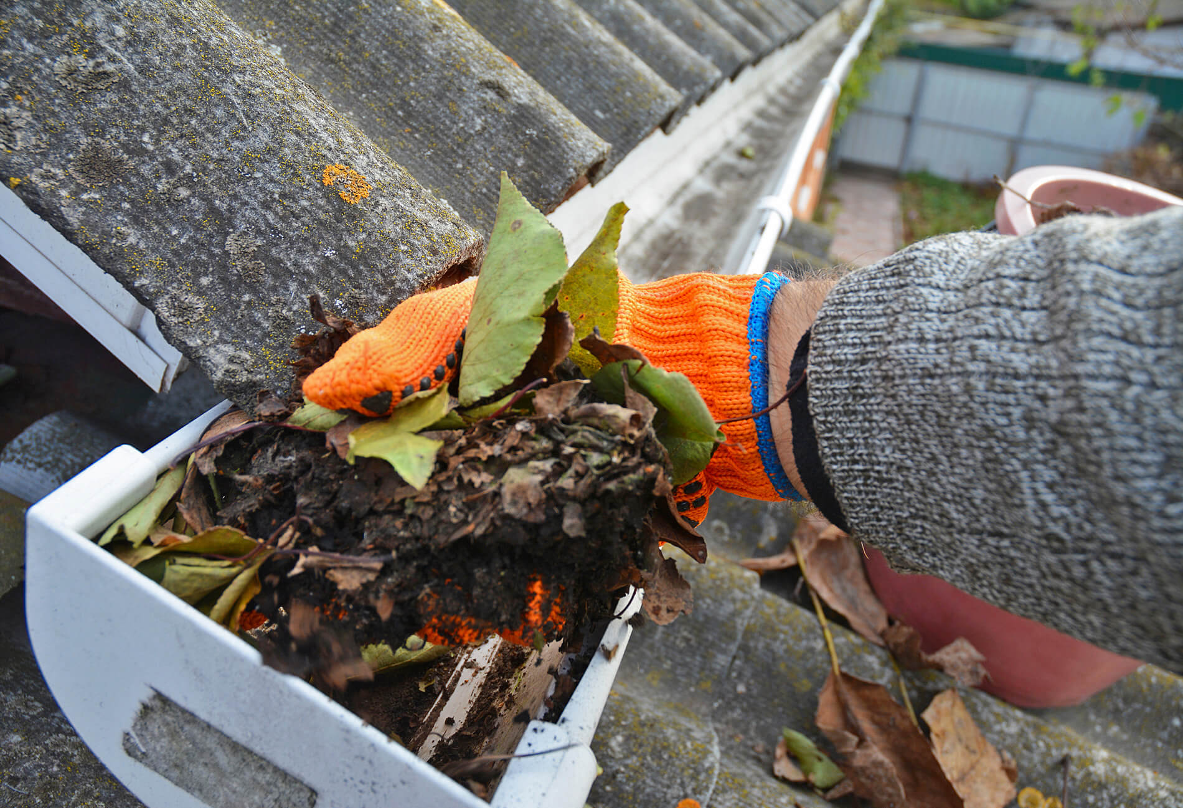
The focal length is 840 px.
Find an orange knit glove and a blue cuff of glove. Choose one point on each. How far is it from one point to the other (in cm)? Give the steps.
Orange knit glove: pixel (645, 322), depth ~ 35.8 cm
Blue cuff of glove: pixel (762, 379), depth ~ 33.6 cm
Offset in the image plane ~ 5.2 cm
Depth offset = 35.8 - 33.6 = 2.2 cm
Straight-line distance = sqrt(offset in the image plane**2 + depth offset**2) = sqrt(5.2**2 + 2.2**2) = 5.6 cm
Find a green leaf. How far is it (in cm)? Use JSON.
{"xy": [510, 295], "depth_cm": 28.1}
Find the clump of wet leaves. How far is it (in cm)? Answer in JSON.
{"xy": [445, 483], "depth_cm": 26.1}
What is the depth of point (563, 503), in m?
0.255
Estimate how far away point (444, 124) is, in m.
0.413
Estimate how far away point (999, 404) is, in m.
0.253
